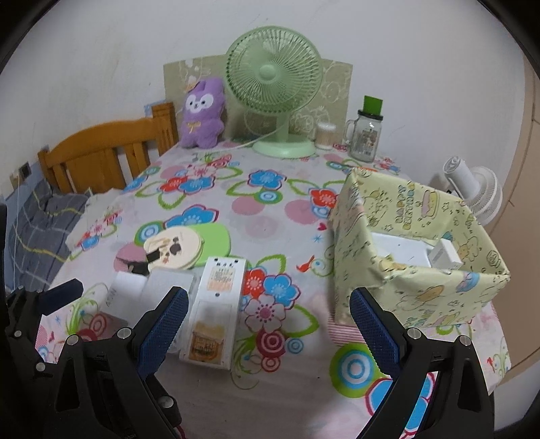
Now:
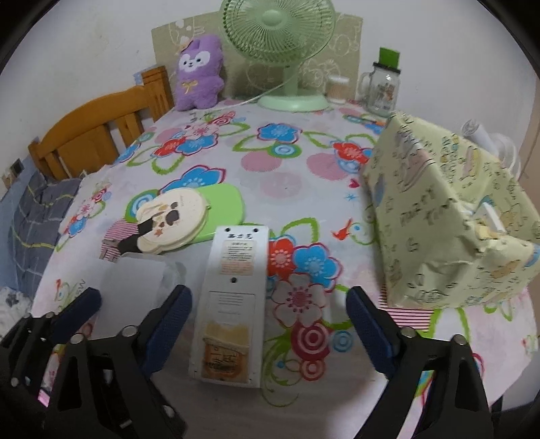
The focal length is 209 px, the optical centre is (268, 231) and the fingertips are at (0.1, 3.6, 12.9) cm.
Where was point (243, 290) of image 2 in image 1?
[223, 302]
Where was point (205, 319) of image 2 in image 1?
[195, 319]
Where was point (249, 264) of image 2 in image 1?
[229, 285]
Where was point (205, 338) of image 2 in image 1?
[193, 331]
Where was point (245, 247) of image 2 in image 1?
[227, 273]
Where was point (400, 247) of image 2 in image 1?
[340, 277]
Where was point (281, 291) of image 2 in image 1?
[252, 306]
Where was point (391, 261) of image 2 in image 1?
[336, 288]
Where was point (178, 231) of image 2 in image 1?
[180, 260]
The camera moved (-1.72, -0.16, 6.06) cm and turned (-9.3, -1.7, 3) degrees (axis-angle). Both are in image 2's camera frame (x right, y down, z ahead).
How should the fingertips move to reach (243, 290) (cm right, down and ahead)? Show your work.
In image 1: (223, 302)
Lens distortion: too large to triangulate
Depth ≈ 13.2 cm
Right of the camera ≈ -1.6 cm
Down from the camera ≈ 3.9 cm
Offset = (right, down, depth) - fingertips = (-1.6, 3.9, 13.2) - (0.1, 3.6, 12.9) = (-1.7, 0.3, 0.3) cm
Is that point where the fingertips would close? yes
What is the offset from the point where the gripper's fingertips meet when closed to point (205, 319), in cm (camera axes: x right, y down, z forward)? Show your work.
In image 1: (195, 319)
Lens distortion: too large to triangulate
Depth ≈ 11.9 cm
Right of the camera ≈ -4.0 cm
Down from the camera ≈ 5.6 cm
Offset = (right, down, depth) - fingertips = (-4.0, 5.6, 11.9) - (0.1, 3.6, 12.9) = (-4.1, 2.0, -1.0) cm
Is that point where the fingertips would close? maybe
